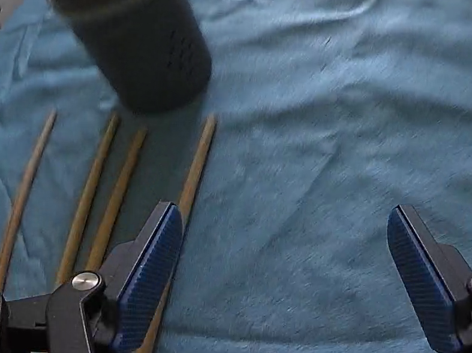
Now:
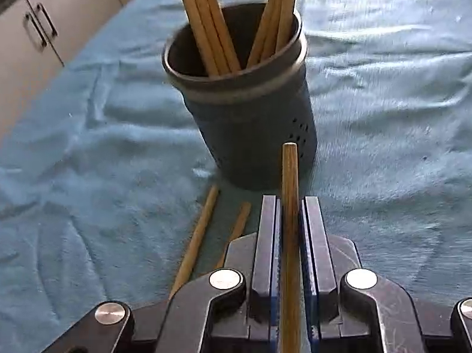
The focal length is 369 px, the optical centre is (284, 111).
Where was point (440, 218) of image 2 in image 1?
[337, 125]
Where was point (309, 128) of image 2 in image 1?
[194, 44]
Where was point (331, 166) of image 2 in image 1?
[225, 83]
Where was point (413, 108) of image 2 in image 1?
[314, 20]
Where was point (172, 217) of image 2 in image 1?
[78, 150]
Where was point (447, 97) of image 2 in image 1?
[351, 8]
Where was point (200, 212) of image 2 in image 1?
[100, 141]
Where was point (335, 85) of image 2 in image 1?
[236, 8]
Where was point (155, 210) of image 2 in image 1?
[64, 146]
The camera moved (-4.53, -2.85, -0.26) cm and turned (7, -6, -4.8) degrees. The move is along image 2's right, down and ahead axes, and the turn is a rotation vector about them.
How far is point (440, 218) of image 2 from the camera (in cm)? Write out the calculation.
In image 1: (337, 125)
Lens distortion: too large to triangulate
Depth ≈ 20.2 cm
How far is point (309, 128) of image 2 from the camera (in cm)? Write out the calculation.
In image 1: (194, 44)
Lens distortion: small
Corrected for the turn = (194, 44) rotated by (-7, 6, 4.8) degrees = (239, 85)
Disparity in x = 239 − 309 = -70 px
Pixels from centre = 239 − 284 = -45 px
Depth = (focal length × move right − pixels from centre × move ahead) ÷ disparity = (369 × (-4.53) − (-45) × (-0.26)) ÷ (-70) = (-1671.57 − 11.7) ÷ (-70) = -1683.27 ÷ (-70) = 24.0 cm
